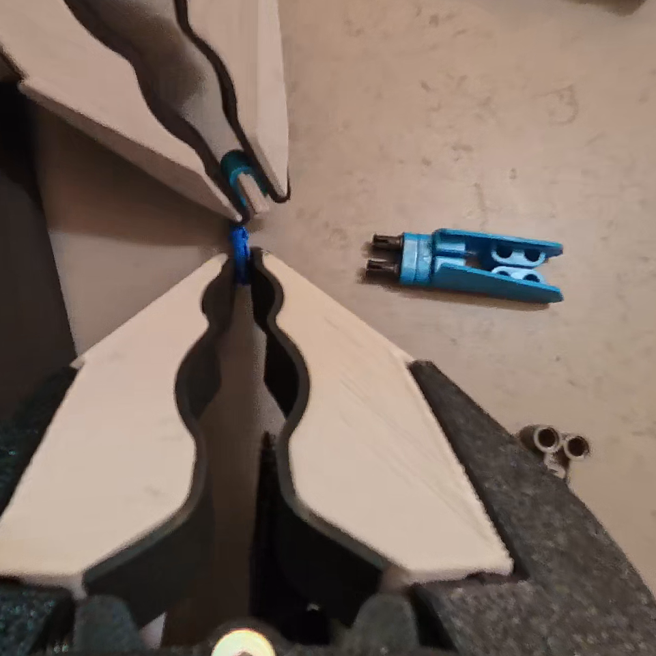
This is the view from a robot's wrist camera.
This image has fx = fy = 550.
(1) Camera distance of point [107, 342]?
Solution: That's 9.5 cm.
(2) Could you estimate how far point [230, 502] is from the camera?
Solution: Its depth is about 15.0 cm.
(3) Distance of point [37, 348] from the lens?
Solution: The camera is 13.5 cm from point [37, 348].
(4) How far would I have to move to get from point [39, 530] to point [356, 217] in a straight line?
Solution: 12.8 cm
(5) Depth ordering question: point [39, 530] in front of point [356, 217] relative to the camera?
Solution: yes
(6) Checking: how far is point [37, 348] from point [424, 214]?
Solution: I get 11.8 cm.
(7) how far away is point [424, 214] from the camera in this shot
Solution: 17.3 cm or so.
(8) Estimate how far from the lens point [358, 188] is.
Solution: About 17.1 cm.
